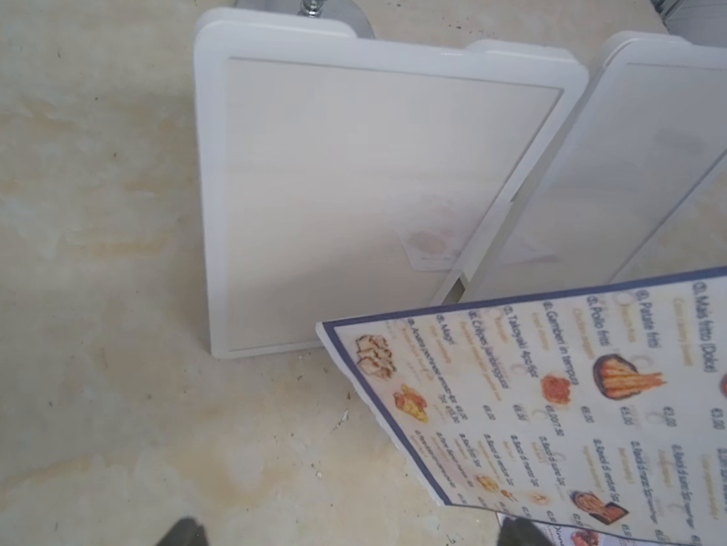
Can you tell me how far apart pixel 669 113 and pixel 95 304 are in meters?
0.38

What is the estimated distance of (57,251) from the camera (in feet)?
0.97

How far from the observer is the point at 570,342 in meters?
0.16

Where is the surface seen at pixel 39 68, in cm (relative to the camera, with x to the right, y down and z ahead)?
(-27.0, -15.8, 35.0)

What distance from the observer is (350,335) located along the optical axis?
0.667 ft

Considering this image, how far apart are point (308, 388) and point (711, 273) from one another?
245mm

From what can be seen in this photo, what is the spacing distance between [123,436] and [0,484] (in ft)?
0.22

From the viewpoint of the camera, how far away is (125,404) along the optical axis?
27.3 cm

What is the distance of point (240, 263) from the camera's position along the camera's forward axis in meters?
0.23

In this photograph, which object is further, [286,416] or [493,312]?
[286,416]

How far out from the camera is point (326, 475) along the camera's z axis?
11.63 inches

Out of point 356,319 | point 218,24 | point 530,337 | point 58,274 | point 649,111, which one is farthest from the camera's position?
point 58,274

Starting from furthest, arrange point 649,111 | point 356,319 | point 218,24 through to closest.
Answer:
1. point 649,111
2. point 356,319
3. point 218,24

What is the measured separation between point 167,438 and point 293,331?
0.10 meters

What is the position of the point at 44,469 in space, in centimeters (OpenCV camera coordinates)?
(-19.2, 11.0, 24.5)

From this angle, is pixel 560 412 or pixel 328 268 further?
pixel 328 268

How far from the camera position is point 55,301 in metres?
0.28

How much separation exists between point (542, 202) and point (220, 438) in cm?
25.4

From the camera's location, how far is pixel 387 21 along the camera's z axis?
514 millimetres

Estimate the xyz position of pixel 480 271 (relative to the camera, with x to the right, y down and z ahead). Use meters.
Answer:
(0.088, 0.000, 0.333)

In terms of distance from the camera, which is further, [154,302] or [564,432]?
[154,302]

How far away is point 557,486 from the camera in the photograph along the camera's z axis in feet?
0.66

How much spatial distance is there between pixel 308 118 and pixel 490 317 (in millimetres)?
100
